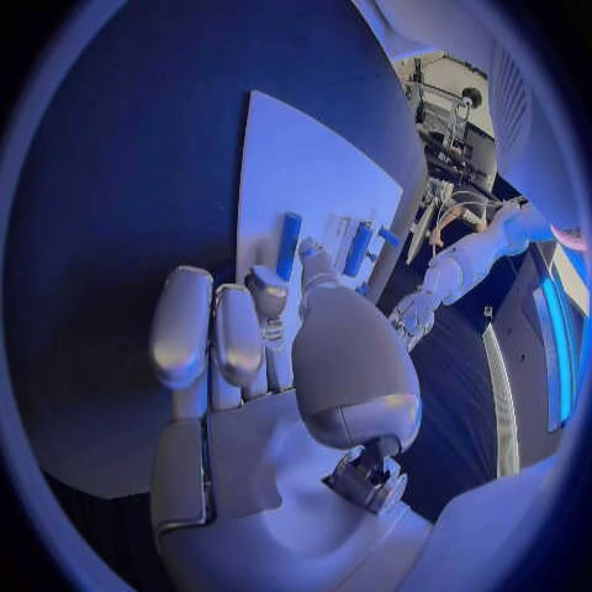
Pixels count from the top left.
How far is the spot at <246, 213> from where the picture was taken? Close to 111 mm.
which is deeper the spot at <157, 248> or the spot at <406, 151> The spot at <406, 151> is further away.
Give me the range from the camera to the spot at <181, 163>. Approximately 69 mm.
